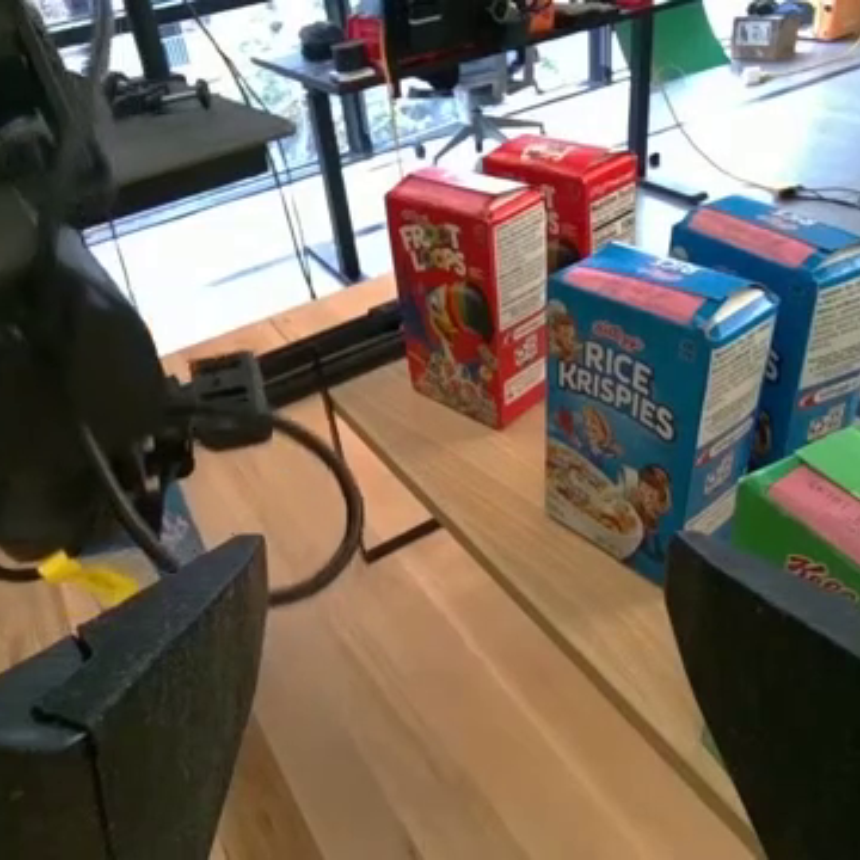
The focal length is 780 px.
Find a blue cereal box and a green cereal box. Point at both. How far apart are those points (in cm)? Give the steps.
Blue cereal box: at (660, 323), depth ≈ 26.3 cm
Green cereal box: at (856, 517), depth ≈ 17.5 cm
Offset in the image plane ≈ 5.8 cm
Depth offset = 26.3 - 17.5 = 8.8 cm
Distance = √(offset in the image plane² + depth offset²) = √(5.8² + 8.8²) = 10.5 cm
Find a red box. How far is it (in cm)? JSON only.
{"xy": [581, 175], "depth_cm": 38.6}
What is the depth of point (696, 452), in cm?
27.6
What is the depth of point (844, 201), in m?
2.925
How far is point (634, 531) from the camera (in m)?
0.319
